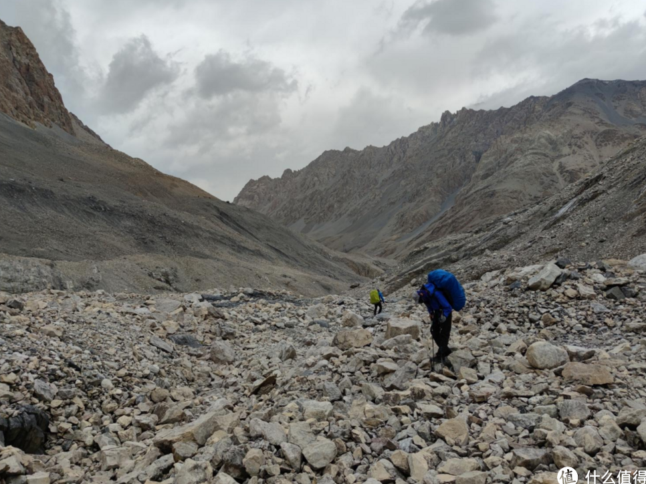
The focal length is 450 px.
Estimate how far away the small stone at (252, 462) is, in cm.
437.5
